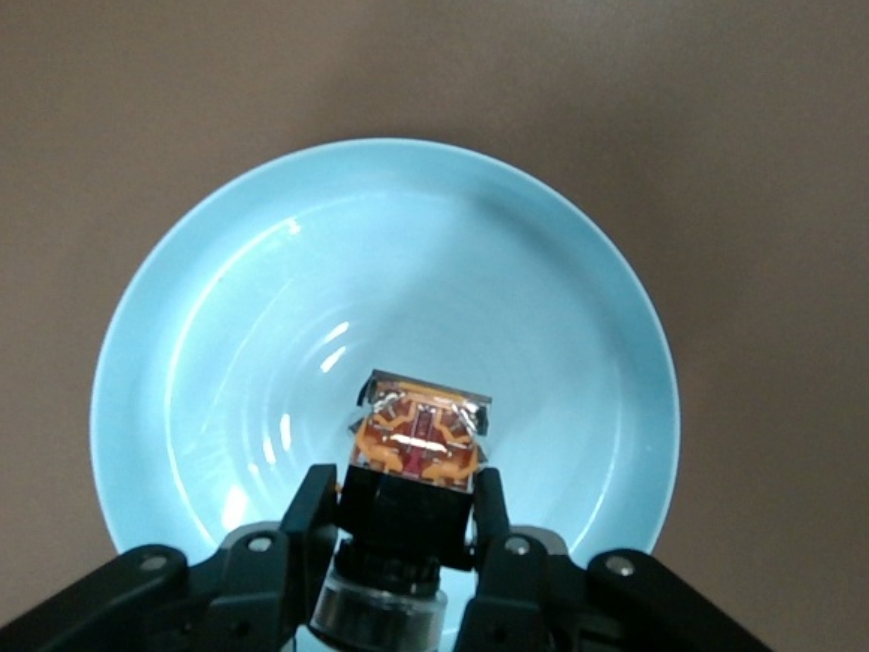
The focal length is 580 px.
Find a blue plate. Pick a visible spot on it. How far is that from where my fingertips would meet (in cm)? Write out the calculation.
Where the fingertips would meet: pixel (402, 518), depth ≈ 16.4 cm
Blue plate: pixel (419, 259), depth ≈ 19.1 cm
Forward = object depth − fingertip depth = 19.1 − 16.4 = 2.7 cm
Right of the fingertips ≈ 0.4 cm
Down from the fingertips ≈ -7.5 cm
Total distance = √(forward² + right² + down²) = √(2.7² + 0.4² + (-7.5)²) = 8.0 cm
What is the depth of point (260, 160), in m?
0.20
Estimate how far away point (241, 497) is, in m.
0.20
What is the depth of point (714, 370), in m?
0.20
